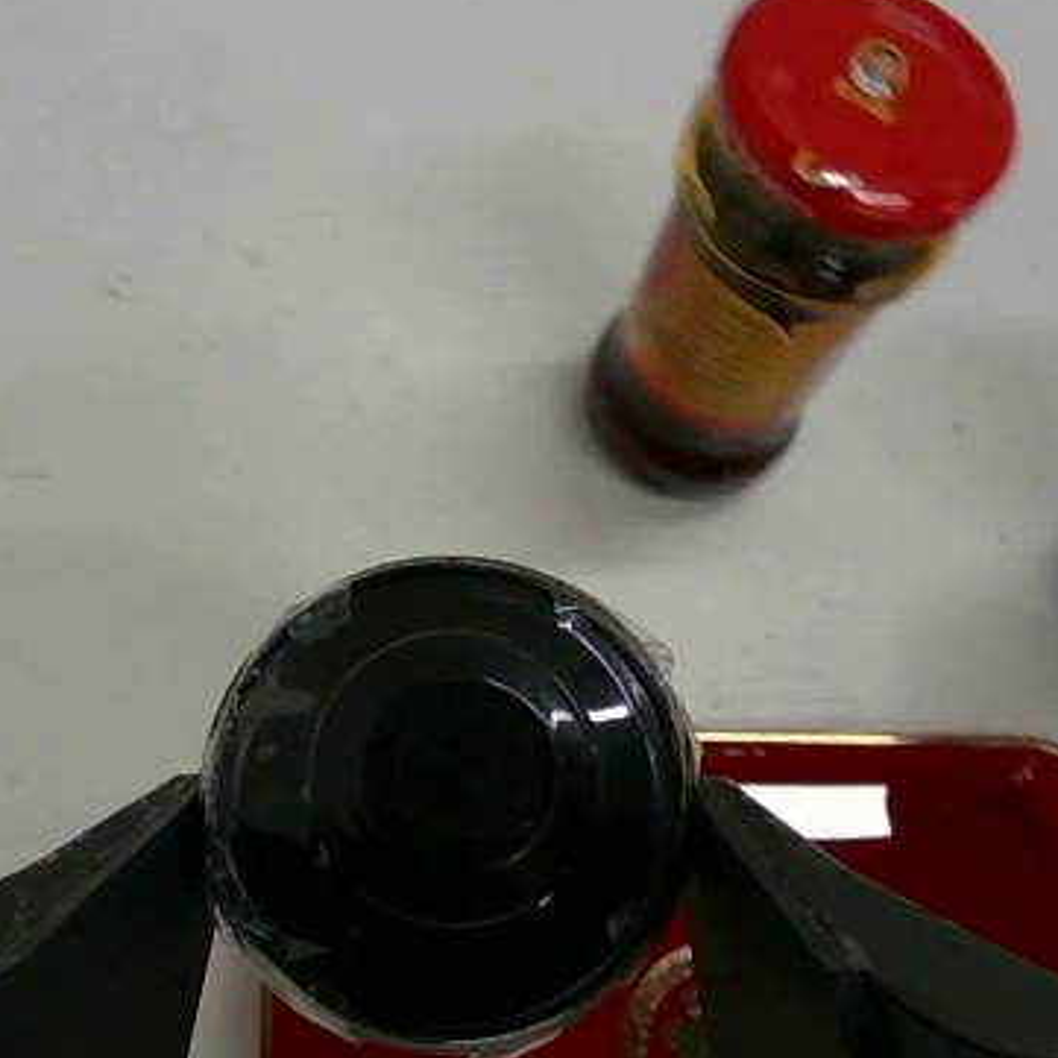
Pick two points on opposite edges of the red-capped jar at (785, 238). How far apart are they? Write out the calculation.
True size ≈ 5.7 cm
Opposite edges: (677, 152), (874, 309)
Apparent size = √((874 − 677)² + (309 − 152)²) = 252 px
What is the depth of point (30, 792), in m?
0.296
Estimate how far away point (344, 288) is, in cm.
35.7
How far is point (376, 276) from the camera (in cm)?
36.1
